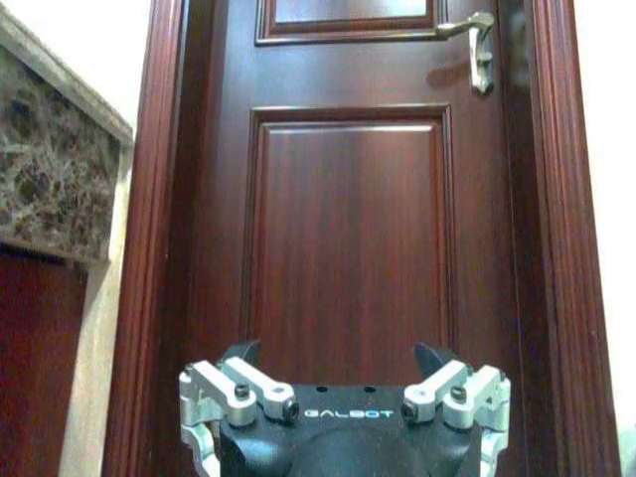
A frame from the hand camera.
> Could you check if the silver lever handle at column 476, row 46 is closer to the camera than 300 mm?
No.
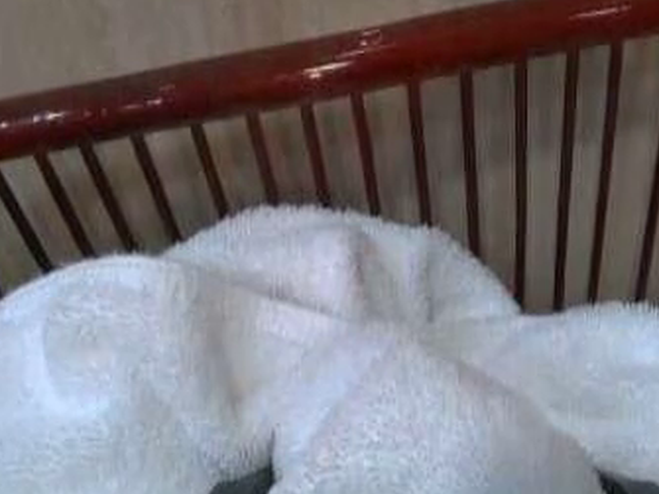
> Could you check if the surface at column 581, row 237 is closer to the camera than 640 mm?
Yes.
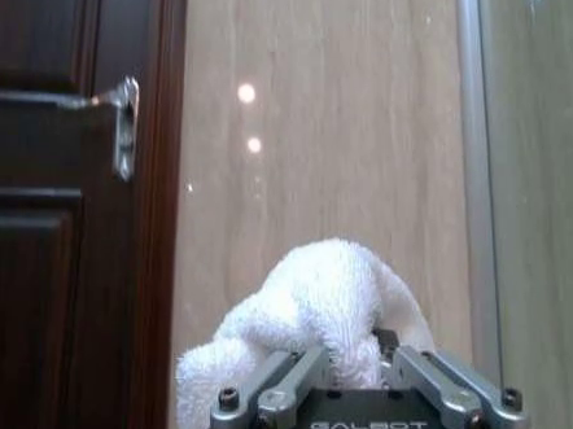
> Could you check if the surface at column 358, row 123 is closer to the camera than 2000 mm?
Yes.
